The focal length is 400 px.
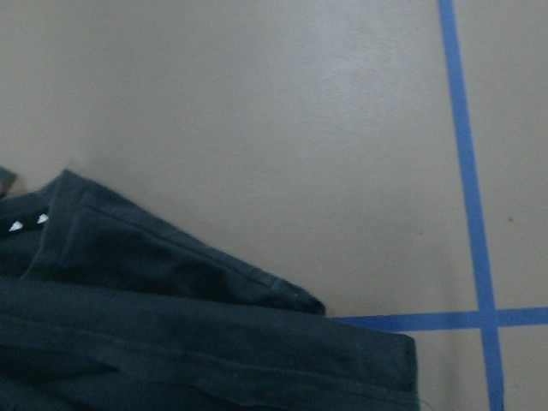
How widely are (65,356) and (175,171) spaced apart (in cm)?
12.8

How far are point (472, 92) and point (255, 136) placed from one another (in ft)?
0.463

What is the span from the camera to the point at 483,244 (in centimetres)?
23.8

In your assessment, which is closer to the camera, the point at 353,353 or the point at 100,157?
the point at 353,353

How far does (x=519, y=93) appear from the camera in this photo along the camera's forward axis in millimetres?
251

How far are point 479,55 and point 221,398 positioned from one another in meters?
0.264

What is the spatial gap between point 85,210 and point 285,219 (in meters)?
0.120

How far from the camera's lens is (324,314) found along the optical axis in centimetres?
23.5

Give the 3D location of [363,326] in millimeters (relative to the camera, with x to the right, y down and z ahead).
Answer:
(52, 72, 234)

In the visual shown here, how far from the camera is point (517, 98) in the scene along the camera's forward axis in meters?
0.250

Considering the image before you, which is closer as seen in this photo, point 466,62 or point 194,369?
point 194,369

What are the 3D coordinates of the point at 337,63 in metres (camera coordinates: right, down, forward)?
(0.041, -0.092, 0.259)

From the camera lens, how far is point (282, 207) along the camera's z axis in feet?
0.809

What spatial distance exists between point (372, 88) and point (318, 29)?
2.12 inches

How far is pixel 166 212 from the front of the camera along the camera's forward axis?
24.9 cm

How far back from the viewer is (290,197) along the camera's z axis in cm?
24.7

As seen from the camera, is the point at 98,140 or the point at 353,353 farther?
the point at 98,140

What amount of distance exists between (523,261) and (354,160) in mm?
117

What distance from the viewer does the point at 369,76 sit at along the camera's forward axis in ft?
0.843

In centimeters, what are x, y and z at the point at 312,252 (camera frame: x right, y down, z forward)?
(2.3, 2.9, 24.2)

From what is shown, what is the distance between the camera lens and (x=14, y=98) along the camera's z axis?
26.5 cm
